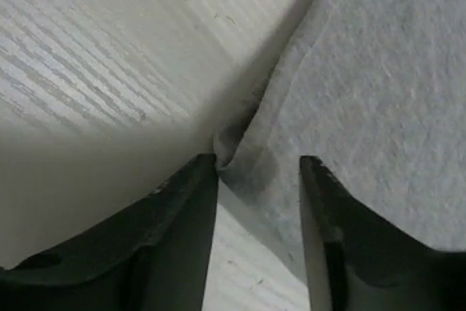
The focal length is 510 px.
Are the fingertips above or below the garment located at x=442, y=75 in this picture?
Below.

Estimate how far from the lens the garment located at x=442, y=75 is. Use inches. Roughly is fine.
10 inches.

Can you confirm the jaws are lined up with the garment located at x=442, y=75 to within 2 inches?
No.

